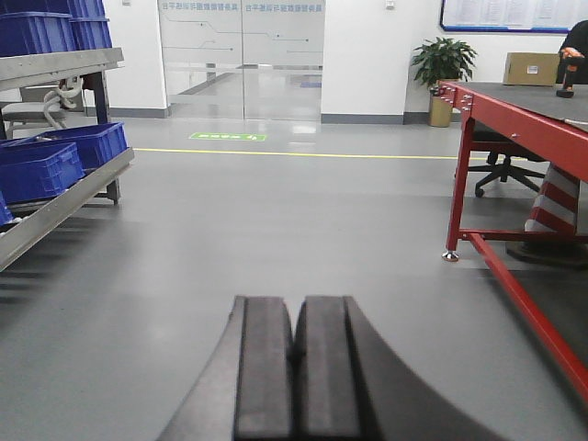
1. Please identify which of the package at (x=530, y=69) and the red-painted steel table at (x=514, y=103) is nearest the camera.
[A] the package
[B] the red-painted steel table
[B] the red-painted steel table
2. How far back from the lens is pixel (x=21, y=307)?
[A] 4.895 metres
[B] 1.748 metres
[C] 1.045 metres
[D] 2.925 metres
[B] 1.748 metres
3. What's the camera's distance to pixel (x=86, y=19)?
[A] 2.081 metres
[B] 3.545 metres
[A] 2.081 metres
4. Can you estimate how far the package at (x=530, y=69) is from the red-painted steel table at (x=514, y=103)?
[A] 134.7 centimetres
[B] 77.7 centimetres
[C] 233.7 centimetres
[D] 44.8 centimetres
[B] 77.7 centimetres
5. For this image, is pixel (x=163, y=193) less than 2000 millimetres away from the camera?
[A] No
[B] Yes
[A] No
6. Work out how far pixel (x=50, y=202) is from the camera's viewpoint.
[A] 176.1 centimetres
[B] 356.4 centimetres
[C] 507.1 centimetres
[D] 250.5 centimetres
[A] 176.1 centimetres
